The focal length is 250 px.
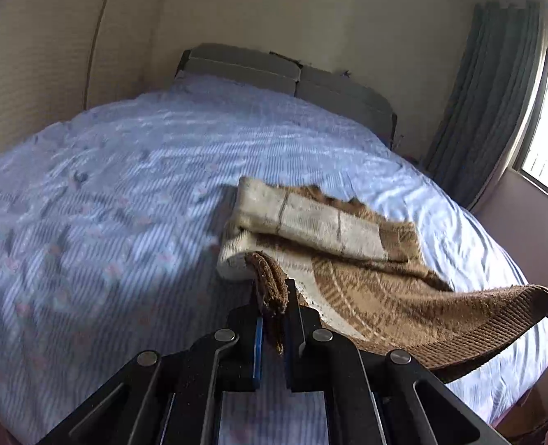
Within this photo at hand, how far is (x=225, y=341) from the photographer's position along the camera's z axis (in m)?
0.07

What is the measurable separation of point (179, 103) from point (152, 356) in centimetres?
109.4

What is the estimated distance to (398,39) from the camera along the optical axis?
1731 millimetres

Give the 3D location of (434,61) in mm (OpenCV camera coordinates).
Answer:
(1623, -1629, 1782)

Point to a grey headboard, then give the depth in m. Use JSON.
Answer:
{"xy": [287, 79], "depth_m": 1.776}

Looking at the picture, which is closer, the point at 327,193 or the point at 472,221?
the point at 327,193

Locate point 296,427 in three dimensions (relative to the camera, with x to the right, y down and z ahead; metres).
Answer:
(0.021, 0.188, 0.175)

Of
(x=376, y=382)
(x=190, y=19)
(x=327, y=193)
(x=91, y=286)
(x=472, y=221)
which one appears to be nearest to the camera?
(x=376, y=382)

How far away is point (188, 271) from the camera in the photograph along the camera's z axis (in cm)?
27.5

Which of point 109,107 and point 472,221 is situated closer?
point 109,107

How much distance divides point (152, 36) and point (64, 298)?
2.46m

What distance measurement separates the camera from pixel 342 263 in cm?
36.3

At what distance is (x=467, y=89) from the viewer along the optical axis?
161.5 centimetres

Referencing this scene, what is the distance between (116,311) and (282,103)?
1.53 m

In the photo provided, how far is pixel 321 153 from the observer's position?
81.6cm

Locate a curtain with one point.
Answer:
(486, 107)

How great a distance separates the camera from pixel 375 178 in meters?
0.79

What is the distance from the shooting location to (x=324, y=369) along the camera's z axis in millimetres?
66

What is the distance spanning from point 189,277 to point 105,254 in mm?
106
